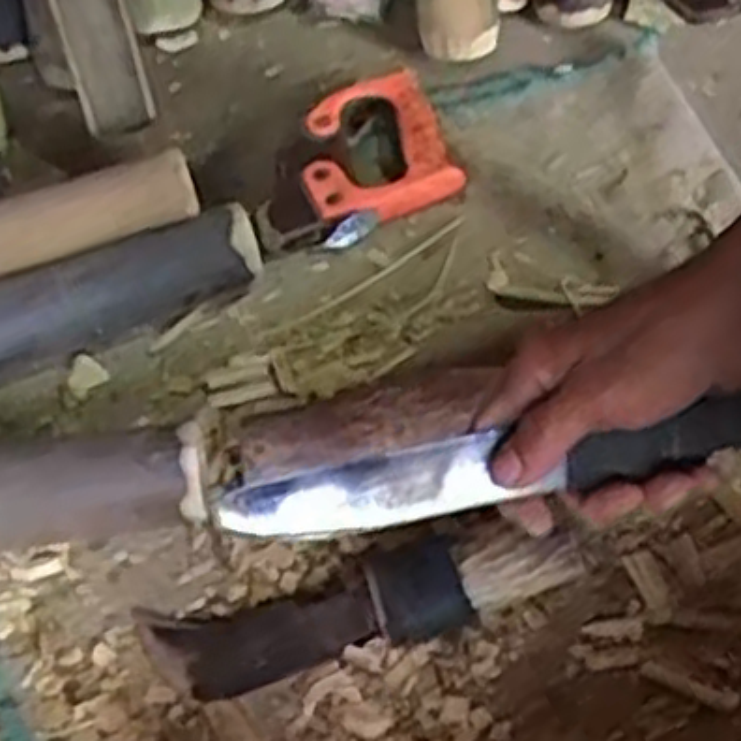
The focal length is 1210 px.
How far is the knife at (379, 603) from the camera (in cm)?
63.7
